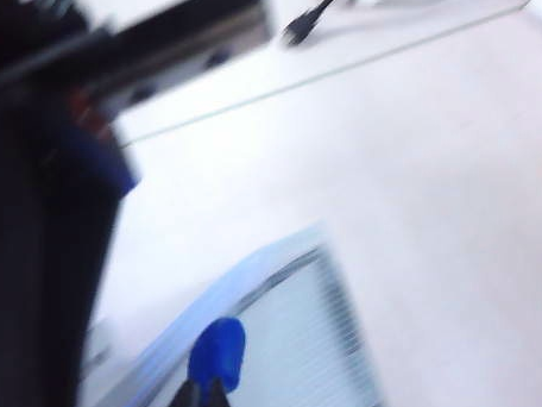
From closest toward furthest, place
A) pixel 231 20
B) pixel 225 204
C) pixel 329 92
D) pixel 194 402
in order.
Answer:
1. pixel 194 402
2. pixel 231 20
3. pixel 225 204
4. pixel 329 92

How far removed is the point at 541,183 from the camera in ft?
1.508

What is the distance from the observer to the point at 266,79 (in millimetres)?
509

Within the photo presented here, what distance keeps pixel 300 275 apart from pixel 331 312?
0.119ft

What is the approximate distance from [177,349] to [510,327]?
0.244 m

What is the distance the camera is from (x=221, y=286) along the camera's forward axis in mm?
421

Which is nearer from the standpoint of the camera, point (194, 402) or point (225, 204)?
point (194, 402)

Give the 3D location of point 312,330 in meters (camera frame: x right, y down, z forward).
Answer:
(0.030, 0.093, 0.407)

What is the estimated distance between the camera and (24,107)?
0.364ft

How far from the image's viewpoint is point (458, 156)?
47.1 centimetres

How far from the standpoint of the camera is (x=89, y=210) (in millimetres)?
141

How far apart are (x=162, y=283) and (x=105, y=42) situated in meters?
0.318

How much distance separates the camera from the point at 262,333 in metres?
0.406

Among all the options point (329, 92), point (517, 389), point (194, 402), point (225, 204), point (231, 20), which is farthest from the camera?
point (329, 92)

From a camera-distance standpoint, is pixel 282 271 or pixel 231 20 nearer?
pixel 231 20

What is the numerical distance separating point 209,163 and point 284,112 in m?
0.085

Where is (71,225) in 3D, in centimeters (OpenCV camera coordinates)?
(-5.0, 0.6, 13.6)

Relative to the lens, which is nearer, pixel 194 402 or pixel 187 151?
pixel 194 402

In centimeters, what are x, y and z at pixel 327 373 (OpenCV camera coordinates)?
(4.0, 12.0, 39.4)

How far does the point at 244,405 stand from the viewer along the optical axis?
1.259 ft

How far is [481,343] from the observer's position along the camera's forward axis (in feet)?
1.321

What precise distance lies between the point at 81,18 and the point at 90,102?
2.0 centimetres

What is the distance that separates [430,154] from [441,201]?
0.150 feet
